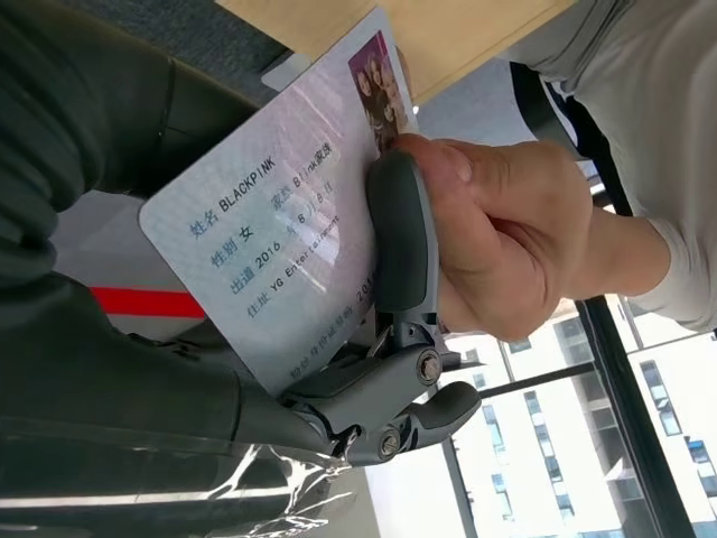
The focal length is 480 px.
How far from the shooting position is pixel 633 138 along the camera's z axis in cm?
74.3

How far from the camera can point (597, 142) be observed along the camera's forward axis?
991 mm

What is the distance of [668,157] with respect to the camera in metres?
0.676

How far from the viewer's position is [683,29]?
25.56 inches

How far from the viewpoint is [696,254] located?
0.633m

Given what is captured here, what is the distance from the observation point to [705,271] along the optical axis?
2.071ft

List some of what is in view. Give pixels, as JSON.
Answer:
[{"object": "ID card", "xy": [276, 213]}]
